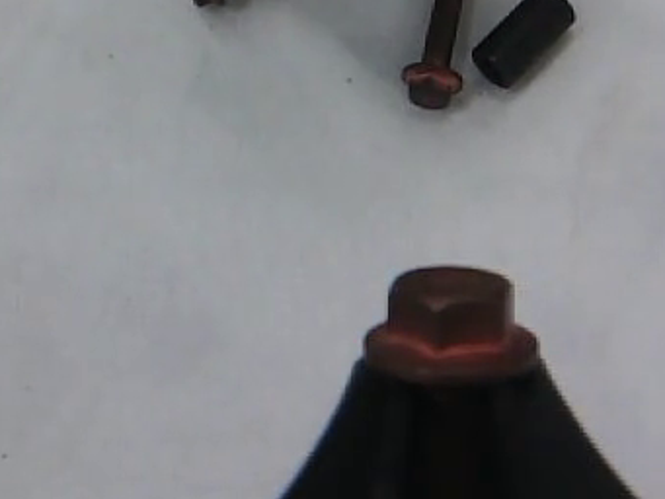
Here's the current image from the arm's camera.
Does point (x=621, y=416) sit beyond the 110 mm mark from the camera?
Yep.
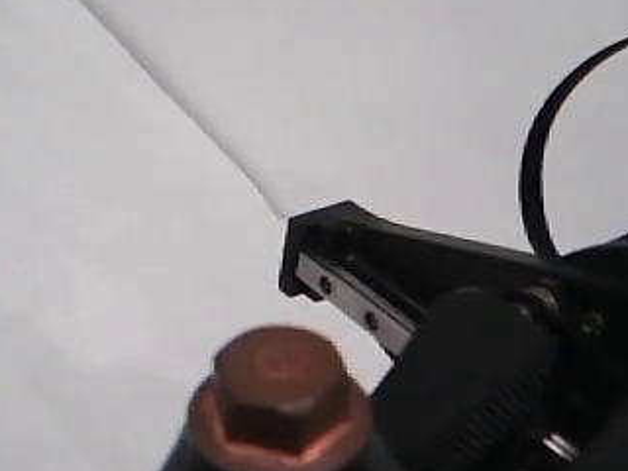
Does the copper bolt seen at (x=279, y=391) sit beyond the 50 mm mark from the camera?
Yep.
